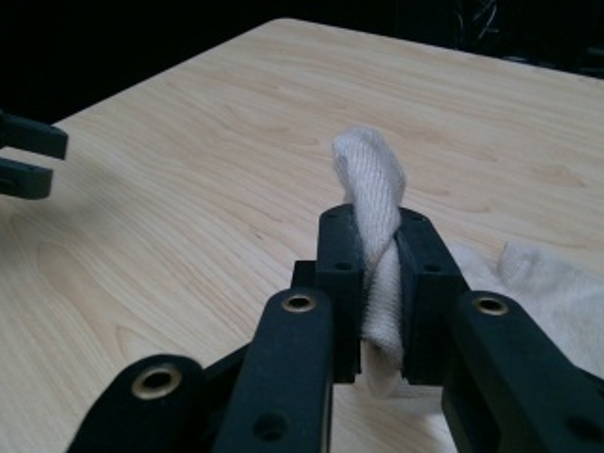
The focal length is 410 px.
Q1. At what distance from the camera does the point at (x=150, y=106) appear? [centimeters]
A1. The depth is 48.9 cm.

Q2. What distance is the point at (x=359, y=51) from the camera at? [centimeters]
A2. Somewhere near 51.4 cm.

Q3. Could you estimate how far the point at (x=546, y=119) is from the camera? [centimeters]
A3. 35.2 cm, roughly.

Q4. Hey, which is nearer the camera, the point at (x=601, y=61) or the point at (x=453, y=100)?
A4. The point at (x=453, y=100) is closer.

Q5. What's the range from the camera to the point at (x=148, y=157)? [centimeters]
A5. The depth is 40.9 cm.

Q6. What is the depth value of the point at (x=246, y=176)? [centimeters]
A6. I'd say 36.1 cm.

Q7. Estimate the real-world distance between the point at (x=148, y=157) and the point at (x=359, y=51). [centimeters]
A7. roughly 28.9 cm

